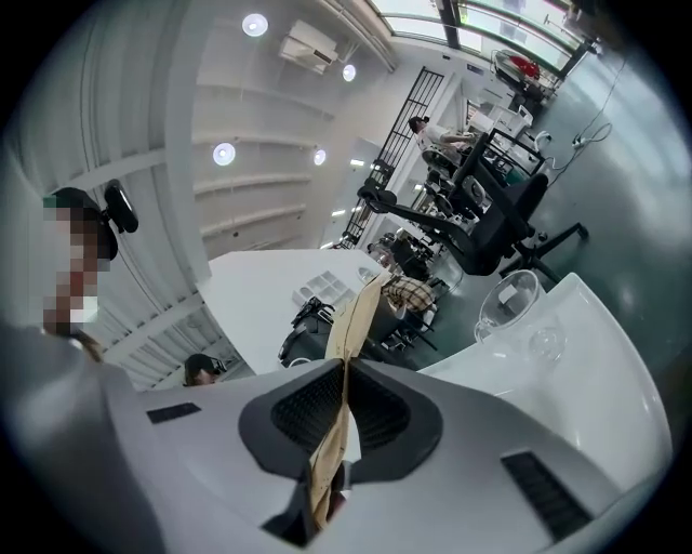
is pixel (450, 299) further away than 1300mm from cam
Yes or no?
Yes.
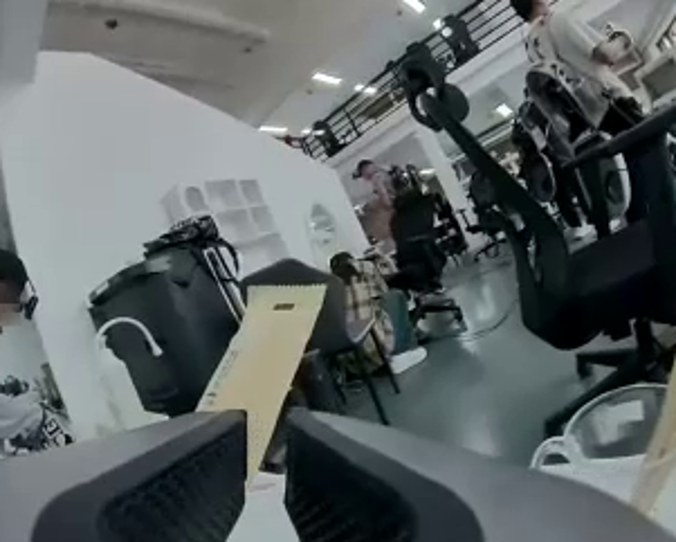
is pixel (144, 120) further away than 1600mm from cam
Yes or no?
Yes.
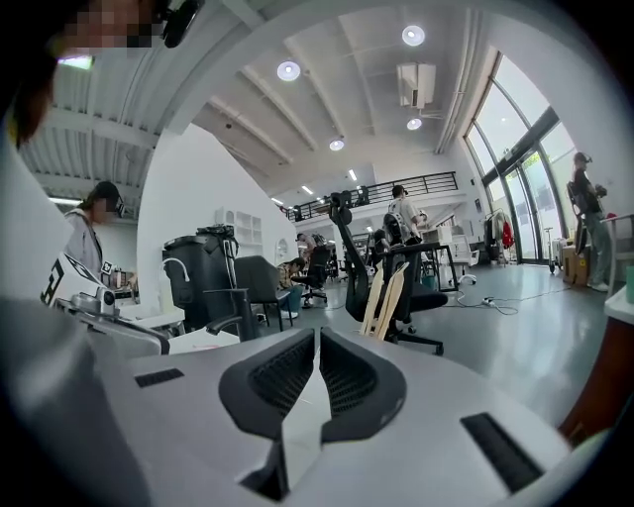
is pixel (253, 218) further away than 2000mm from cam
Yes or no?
Yes.
